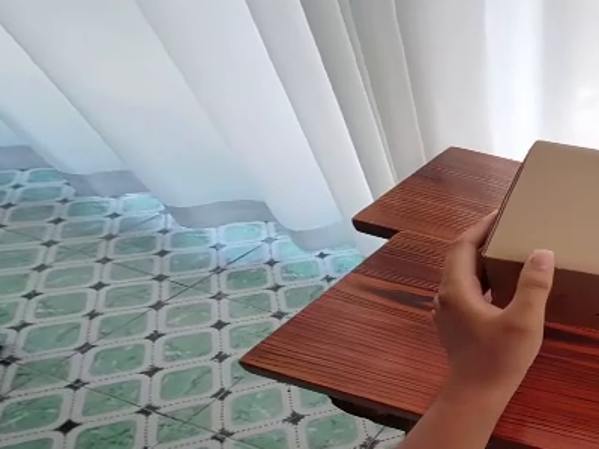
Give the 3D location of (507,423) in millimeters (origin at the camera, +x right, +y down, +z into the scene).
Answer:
(133, 200, 334)

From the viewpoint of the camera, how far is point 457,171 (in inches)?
27.38

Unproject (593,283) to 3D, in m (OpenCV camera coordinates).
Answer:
(0.228, 0.055, 0.372)

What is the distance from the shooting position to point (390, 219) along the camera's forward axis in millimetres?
619

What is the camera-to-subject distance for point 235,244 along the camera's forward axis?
4.654 feet

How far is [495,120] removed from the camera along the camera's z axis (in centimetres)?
71.6

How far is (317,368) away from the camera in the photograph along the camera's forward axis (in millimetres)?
434

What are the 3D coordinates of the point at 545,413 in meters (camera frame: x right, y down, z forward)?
(0.163, 0.191, 0.327)

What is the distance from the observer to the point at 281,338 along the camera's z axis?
18.75 inches

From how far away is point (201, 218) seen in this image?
1367 mm

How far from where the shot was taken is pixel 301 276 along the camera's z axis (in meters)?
1.27

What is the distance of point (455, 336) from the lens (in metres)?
0.27
